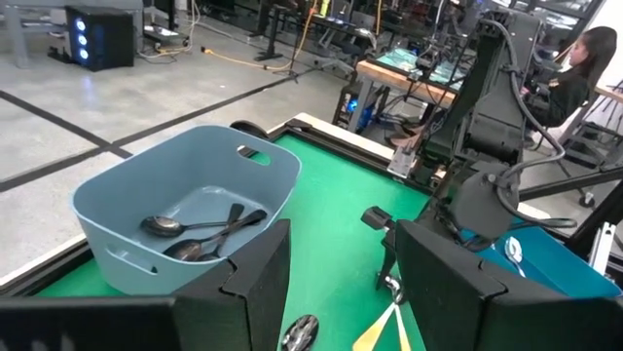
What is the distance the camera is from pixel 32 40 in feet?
9.402

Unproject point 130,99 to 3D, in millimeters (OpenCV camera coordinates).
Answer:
(-1459, -622, 2483)

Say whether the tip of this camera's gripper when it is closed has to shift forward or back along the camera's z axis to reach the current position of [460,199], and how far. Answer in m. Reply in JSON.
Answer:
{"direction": "forward", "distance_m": 0.212}

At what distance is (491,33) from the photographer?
1.423 ft

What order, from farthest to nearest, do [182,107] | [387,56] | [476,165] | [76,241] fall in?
[182,107], [387,56], [76,241], [476,165]

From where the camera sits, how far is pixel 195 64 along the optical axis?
352.9 centimetres

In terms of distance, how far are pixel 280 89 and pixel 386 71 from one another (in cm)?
186.7

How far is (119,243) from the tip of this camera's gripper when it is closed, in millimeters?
271

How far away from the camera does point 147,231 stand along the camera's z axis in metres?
0.431

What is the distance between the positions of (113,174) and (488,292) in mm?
400

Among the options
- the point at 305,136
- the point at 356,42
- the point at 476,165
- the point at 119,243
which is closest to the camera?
the point at 119,243

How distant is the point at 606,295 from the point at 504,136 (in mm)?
420

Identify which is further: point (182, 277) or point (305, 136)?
point (305, 136)

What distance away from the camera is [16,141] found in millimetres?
1739

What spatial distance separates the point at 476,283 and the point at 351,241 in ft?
1.608

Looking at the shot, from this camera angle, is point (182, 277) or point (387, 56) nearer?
point (182, 277)

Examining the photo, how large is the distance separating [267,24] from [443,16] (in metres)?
2.879

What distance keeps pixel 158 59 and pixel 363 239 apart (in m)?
3.607

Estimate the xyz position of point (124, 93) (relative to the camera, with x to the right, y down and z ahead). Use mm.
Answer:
(-1554, -694, 2547)

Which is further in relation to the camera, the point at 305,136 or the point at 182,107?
the point at 182,107

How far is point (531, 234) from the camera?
64.6 centimetres

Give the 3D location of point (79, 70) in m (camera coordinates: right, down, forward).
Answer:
(-2.027, -0.926, 2.683)

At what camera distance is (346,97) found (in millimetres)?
2745

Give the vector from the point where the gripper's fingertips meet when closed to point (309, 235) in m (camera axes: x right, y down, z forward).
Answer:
(-0.020, 0.076, 0.419)

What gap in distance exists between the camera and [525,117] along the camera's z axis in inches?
14.60

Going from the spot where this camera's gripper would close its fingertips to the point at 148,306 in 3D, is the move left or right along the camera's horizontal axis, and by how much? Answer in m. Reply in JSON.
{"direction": "left", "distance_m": 0.029}

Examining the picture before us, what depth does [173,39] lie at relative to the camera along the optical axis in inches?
146.89
